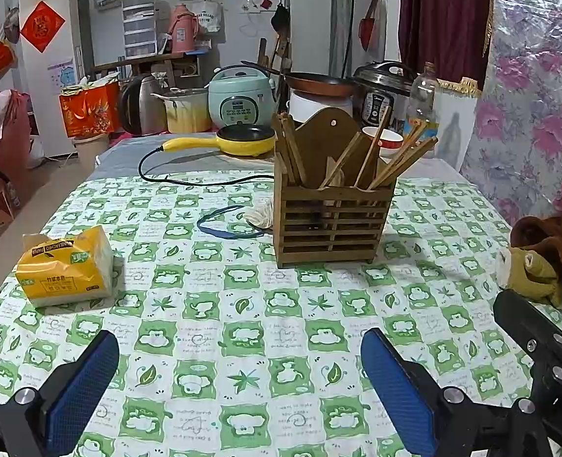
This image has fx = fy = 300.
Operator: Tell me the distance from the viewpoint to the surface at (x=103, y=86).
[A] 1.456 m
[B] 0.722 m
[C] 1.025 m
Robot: A
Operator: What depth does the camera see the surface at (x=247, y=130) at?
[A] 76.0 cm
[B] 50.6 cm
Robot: A
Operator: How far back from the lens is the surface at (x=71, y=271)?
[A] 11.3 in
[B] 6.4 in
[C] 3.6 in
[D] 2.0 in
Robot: A
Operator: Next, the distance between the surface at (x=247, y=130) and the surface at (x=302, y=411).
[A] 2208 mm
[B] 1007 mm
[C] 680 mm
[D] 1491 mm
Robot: C
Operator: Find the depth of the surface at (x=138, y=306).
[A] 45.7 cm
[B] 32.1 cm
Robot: B
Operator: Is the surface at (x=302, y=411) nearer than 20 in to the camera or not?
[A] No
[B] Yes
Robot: B
